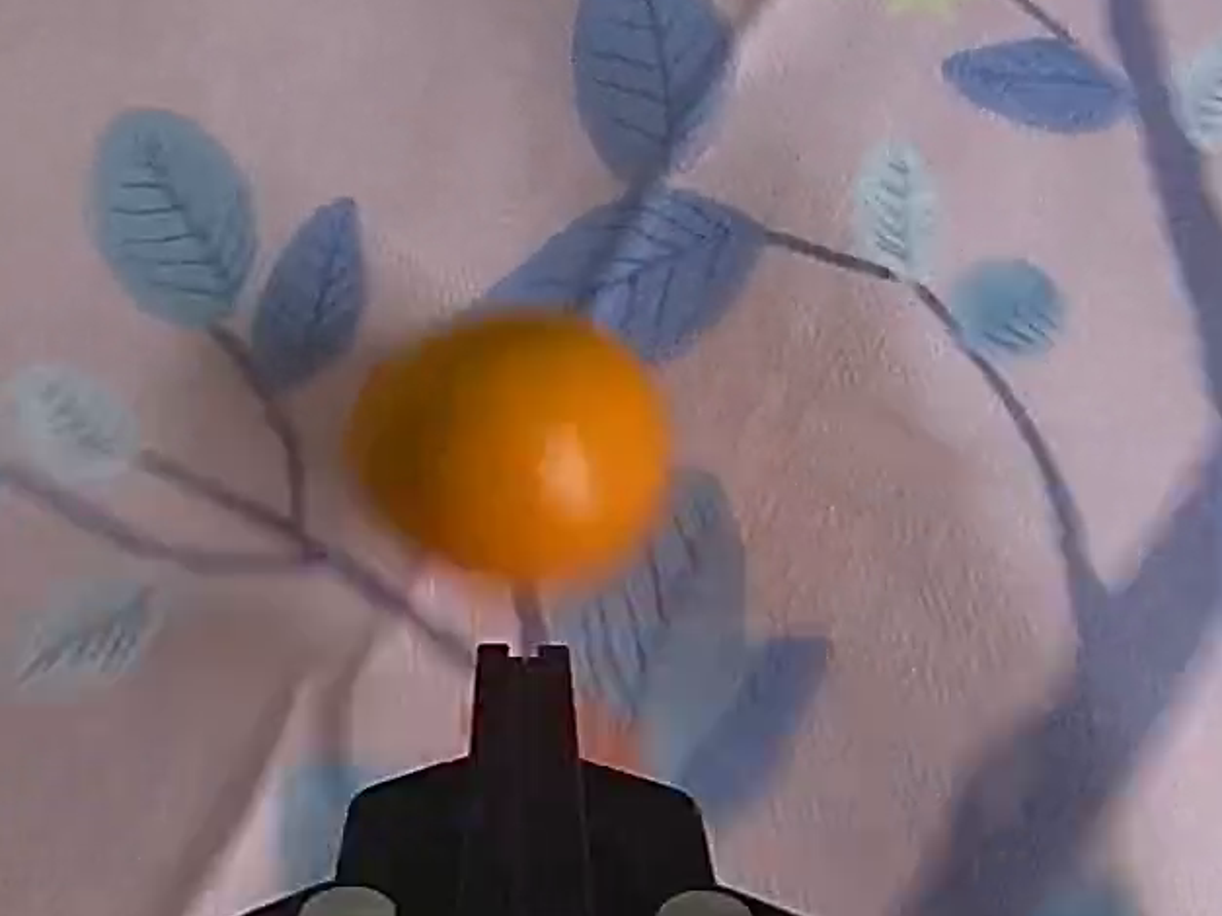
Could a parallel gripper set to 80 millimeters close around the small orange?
Yes
